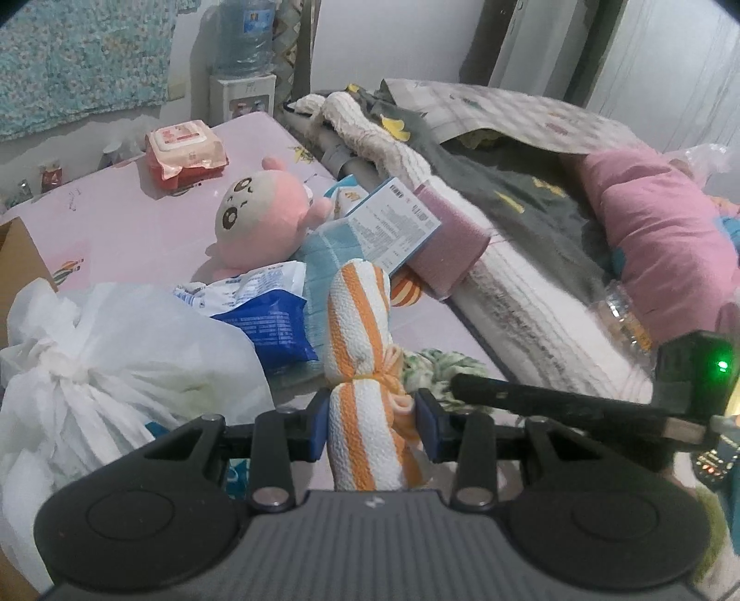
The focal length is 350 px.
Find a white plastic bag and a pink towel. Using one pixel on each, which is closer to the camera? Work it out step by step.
White plastic bag: pixel (109, 359), depth ≈ 12.6 cm
Pink towel: pixel (453, 249), depth ≈ 33.9 cm
Depths: 12.6 < 33.9
Closer: white plastic bag
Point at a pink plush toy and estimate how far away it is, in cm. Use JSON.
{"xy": [266, 216], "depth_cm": 25.2}
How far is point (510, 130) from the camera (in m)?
0.510
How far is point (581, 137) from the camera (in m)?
0.566
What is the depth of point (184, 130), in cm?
43.4
